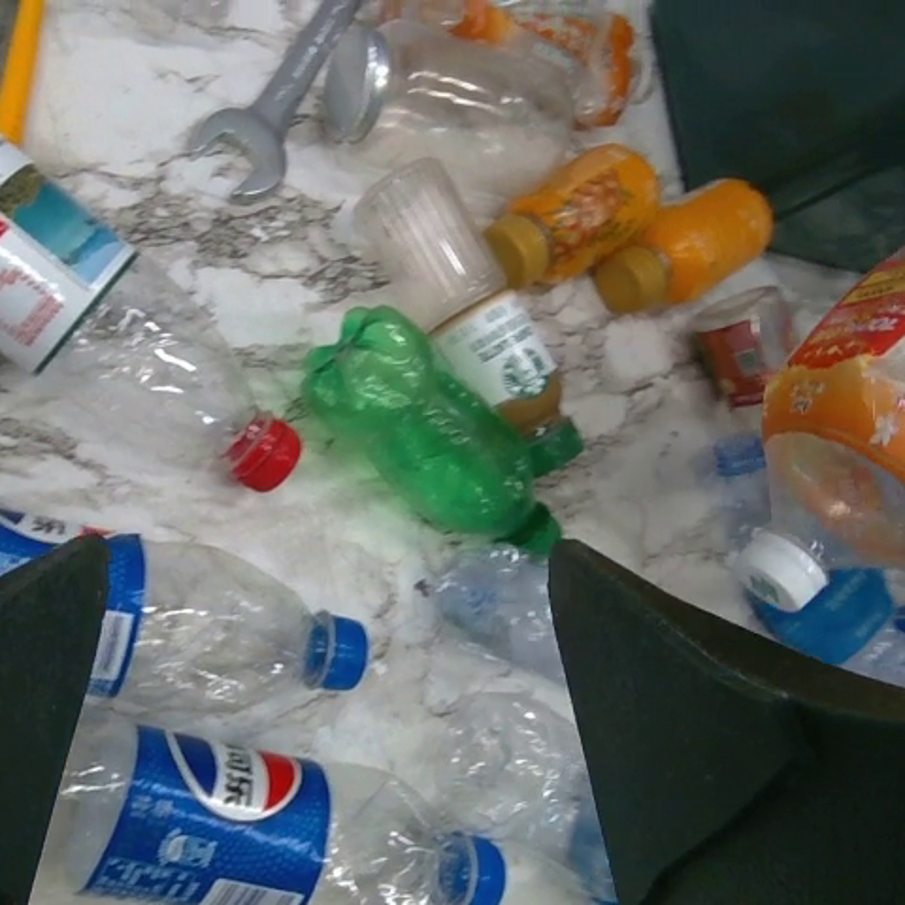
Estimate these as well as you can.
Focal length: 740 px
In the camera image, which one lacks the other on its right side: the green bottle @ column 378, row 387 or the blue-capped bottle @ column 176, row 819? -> the green bottle
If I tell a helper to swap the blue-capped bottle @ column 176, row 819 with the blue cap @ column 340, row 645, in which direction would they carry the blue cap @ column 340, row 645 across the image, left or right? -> left
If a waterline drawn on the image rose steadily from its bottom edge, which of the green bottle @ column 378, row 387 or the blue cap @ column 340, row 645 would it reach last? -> the green bottle
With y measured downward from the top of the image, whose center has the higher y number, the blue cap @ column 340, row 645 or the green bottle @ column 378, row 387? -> the blue cap
